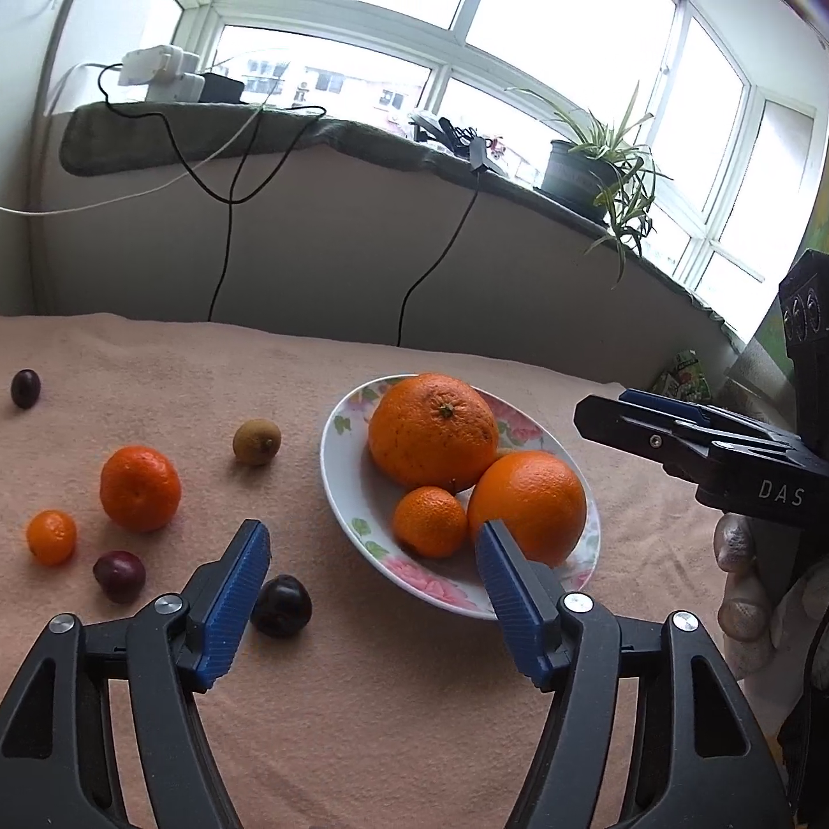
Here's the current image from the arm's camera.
Operator: Would the small mandarin at (430, 521) have to move leftward in the image to sit directly above or below the larger mandarin at (141, 489)?
(A) yes (B) no
Robot: A
Operator: Which direction, left or right, must x grow across the image so that the small mandarin at (430, 521) gets a smaller x than the tiny kumquat-like orange fruit at (51, 537)?
(A) right (B) left
Robot: B
Operator: On the horizontal interval spanning the centers of the brown fuzzy fruit at (256, 441) and the tiny kumquat-like orange fruit at (51, 537), which end, left or right, is the brown fuzzy fruit at (256, 441) at?
(A) right (B) left
Robot: A
